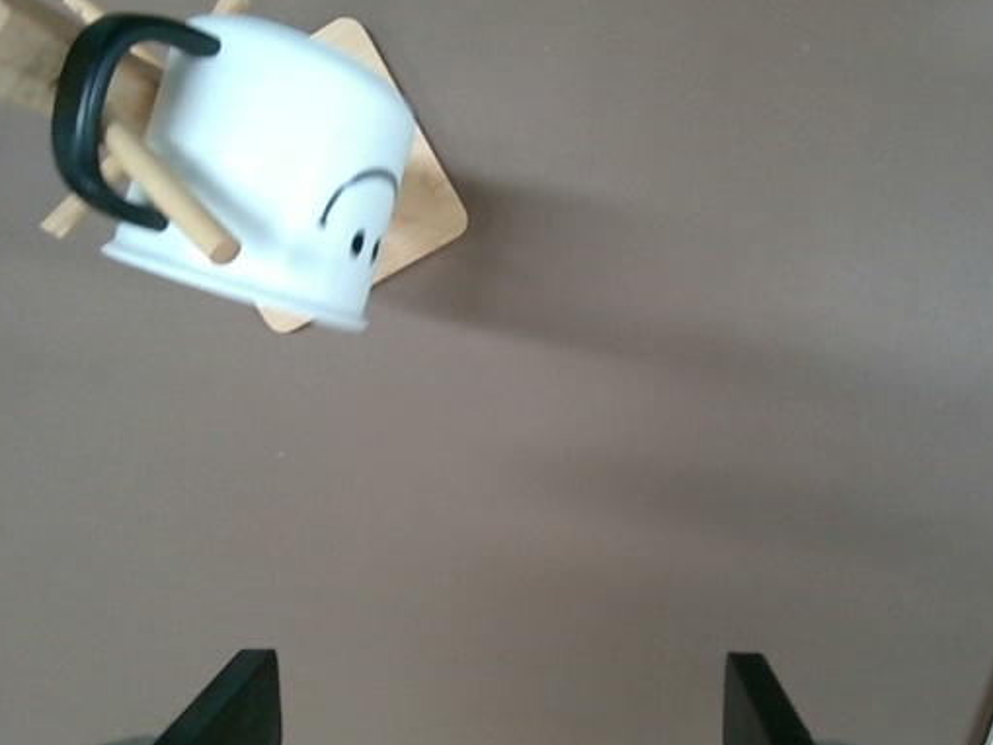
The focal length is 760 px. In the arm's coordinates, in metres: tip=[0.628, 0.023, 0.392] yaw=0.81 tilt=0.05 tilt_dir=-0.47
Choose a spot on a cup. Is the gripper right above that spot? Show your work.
Cup: pixel (285, 137)
Going straight down, the gripper lands at: (529, 420)
Gap right in the image ~ -0.070 m
Gap up in the image ~ 0.138 m
Image right, in the arm's axes = (cos(yaw), sin(yaw)) = (cos(0.81), sin(0.81)) = (0.689, 0.724)
Image up, in the arm's axes = (-sin(yaw), cos(yaw)) = (-0.724, 0.689)
Move = gap right * image right + gap up * image up = -0.070 * (0.689, 0.724) + 0.138 * (-0.724, 0.689) = (-0.148, 0.044) m
Target = tip + move = (0.628, 0.023) + (-0.148, 0.044) = (0.480, 0.067) m
Length of the move = sqrt((-0.148)**2 + 0.044**2) = 0.154 m
Lined up (within 0.02 m)? 0.154 >= 0.02, so no
